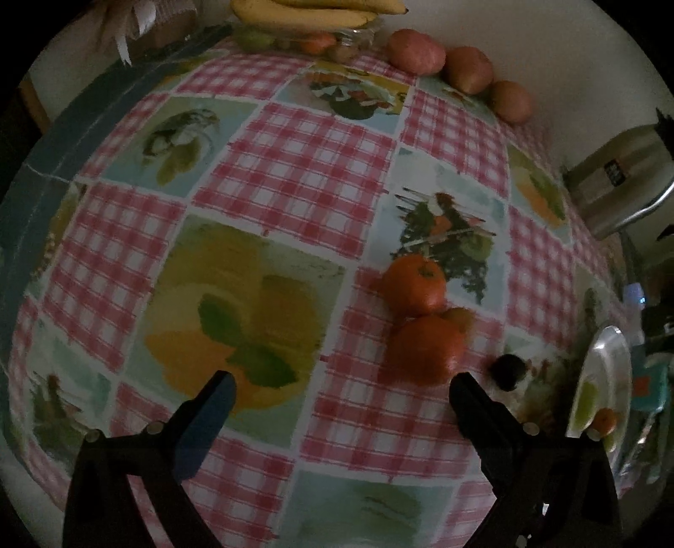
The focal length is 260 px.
the orange fruit @ (413, 284) width across:
38 mm
